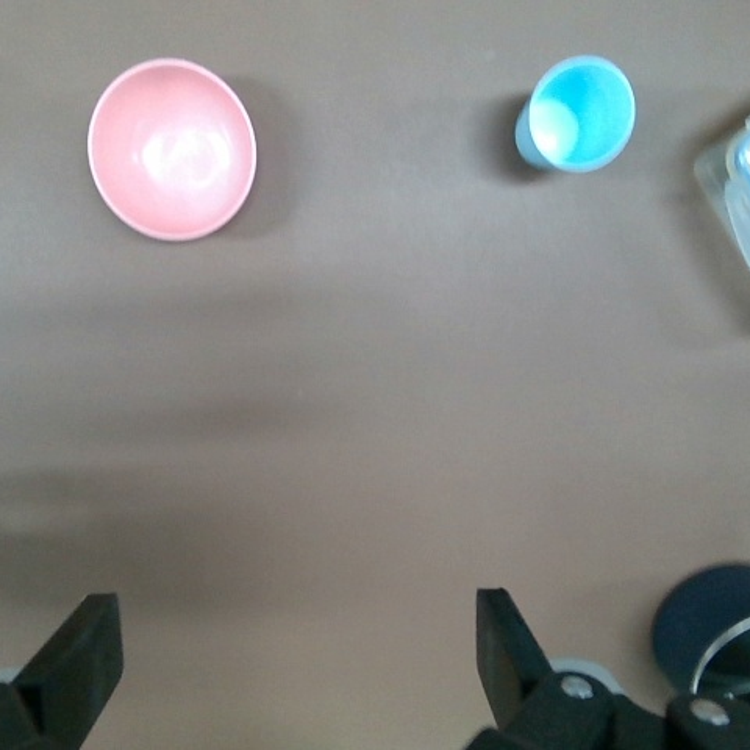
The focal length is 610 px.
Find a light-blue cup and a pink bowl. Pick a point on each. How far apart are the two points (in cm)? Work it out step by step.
Light-blue cup: at (578, 116), depth ≈ 50.5 cm
Pink bowl: at (172, 152), depth ≈ 51.4 cm
Difference in the image plane ≈ 34.5 cm
Depth difference = 51.4 - 50.5 = 0.9 cm
Distance = sqrt(difference in the image plane^2 + depth difference^2) = sqrt(34.5^2 + 0.9^2) = 34.5 cm
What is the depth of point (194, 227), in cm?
50.5
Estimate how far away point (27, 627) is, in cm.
63.4
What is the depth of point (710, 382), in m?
0.560
